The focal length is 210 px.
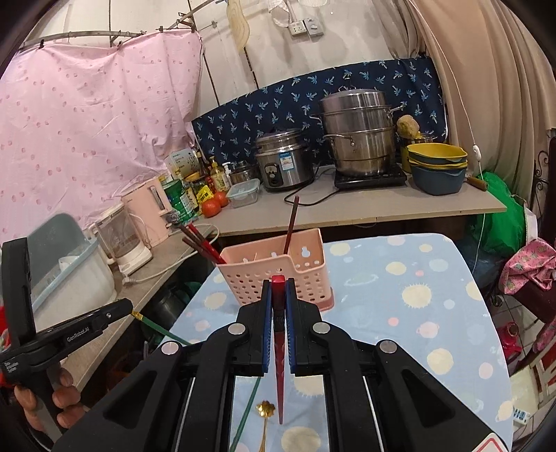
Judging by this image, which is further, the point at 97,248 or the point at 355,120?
the point at 355,120

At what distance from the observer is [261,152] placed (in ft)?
2.94

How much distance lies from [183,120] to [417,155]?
122.4 cm

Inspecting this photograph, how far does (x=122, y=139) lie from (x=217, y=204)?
583mm

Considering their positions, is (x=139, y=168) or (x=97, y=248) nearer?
(x=97, y=248)

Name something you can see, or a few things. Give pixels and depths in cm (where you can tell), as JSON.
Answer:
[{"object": "gold spoon", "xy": [266, 409], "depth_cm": 23.8}, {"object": "red chopstick", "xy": [279, 365]}]

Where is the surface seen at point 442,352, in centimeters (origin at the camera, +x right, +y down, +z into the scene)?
(25.0, 18.2, 22.2)

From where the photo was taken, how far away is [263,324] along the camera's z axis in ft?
0.27

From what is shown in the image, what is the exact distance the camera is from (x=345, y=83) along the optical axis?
83.8cm

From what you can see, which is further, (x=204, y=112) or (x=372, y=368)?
(x=204, y=112)

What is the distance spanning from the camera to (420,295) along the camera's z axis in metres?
0.33

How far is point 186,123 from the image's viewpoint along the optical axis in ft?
3.71

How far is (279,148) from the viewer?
0.86 meters

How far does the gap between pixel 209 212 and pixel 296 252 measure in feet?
2.08

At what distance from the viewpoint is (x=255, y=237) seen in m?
0.76

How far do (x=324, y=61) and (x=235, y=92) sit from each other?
56.3cm

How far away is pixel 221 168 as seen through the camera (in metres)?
1.13

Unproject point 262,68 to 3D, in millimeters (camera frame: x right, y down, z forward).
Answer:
(-101, -967, 985)
